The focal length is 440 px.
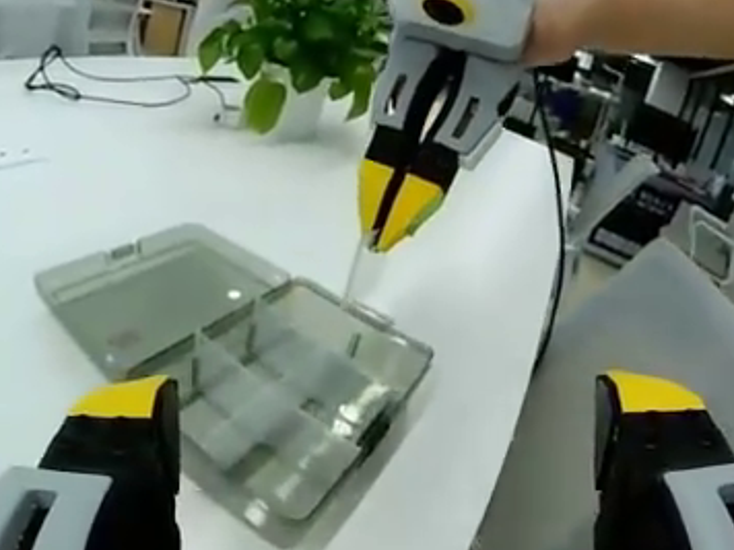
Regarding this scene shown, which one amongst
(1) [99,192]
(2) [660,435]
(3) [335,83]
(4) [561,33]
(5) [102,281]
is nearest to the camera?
(2) [660,435]

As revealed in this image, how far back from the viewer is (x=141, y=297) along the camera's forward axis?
0.273 metres

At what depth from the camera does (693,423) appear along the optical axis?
2.95 inches

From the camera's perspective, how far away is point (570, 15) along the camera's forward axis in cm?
21.8

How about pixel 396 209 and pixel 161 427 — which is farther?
pixel 396 209

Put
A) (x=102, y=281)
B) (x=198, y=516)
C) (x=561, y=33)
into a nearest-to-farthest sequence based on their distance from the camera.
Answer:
(x=198, y=516), (x=561, y=33), (x=102, y=281)

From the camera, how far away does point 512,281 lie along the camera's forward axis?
1.681 feet

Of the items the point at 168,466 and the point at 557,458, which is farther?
the point at 557,458

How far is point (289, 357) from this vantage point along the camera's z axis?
0.309m

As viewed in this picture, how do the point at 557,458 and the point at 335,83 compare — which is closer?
the point at 557,458

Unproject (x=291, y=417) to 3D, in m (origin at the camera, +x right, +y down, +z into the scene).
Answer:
(-0.039, 0.075, 0.217)

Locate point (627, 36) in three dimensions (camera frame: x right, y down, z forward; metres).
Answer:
(0.185, -0.159, 0.230)

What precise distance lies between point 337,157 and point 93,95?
0.479m

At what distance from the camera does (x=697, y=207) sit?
2.115m

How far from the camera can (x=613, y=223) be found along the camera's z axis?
263.3 cm

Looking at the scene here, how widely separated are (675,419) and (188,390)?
0.807ft

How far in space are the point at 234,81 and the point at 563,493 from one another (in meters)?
1.107

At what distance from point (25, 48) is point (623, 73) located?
5.632m

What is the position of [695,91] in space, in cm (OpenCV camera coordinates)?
(410.5, -205.3, 388.2)

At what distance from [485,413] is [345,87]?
562 millimetres

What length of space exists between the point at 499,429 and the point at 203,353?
0.213 m

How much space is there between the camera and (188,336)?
0.237m

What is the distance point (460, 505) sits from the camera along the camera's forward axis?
238 millimetres
